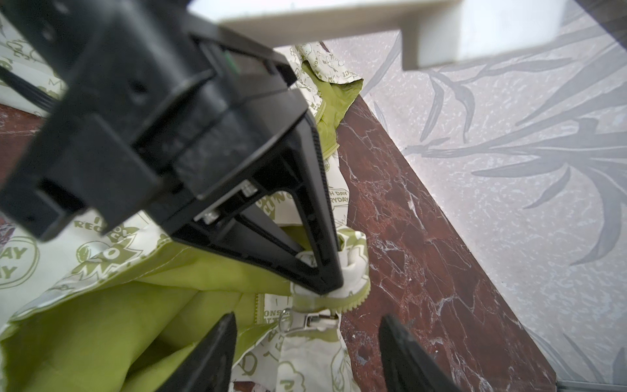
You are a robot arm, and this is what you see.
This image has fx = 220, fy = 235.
The photo places the green zipper teeth seen at (357, 301) at a depth of 0.124 meters.
Measured left/right from the fingertips, the green zipper teeth seen at (357, 301) sits 0.031 meters right.
